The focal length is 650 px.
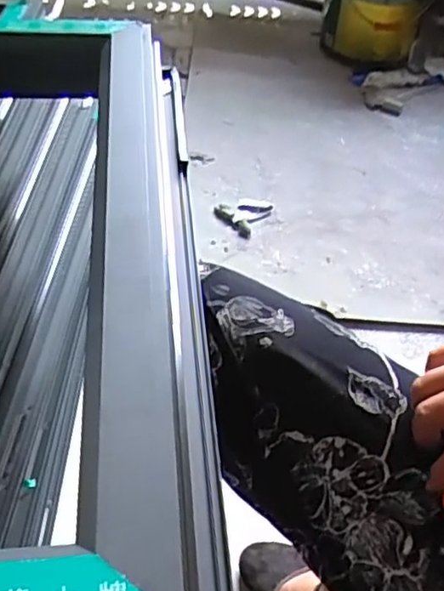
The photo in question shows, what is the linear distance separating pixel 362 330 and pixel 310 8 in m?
1.300

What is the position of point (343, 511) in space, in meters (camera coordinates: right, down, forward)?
(0.097, 0.173, 0.502)

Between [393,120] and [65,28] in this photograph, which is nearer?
[65,28]

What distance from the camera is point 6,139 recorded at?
0.653 meters

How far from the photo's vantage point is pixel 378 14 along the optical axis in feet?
5.383

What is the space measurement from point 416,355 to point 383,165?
541 millimetres

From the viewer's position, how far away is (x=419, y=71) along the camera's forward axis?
1.826 m

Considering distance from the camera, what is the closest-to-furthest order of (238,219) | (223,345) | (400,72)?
1. (223,345)
2. (238,219)
3. (400,72)

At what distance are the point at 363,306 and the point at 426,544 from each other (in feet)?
2.421

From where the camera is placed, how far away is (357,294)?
3.925ft

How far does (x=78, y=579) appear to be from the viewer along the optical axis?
0.779 ft

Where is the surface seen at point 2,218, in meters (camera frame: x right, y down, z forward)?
(-0.208, -0.072, 0.633)

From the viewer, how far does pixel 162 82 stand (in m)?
0.649

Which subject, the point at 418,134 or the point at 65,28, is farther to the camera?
the point at 418,134

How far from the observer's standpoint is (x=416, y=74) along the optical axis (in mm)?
1817

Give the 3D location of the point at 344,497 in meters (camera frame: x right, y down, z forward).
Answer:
(0.098, 0.161, 0.501)

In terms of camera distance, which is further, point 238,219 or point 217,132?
point 217,132

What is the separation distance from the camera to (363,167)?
1485 mm

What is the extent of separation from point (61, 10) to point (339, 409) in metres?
1.868

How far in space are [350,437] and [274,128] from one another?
1.196 meters

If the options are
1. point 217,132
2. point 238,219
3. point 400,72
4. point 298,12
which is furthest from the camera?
point 298,12

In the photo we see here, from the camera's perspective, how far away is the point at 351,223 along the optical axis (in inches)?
52.60

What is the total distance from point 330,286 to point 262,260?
14.9cm
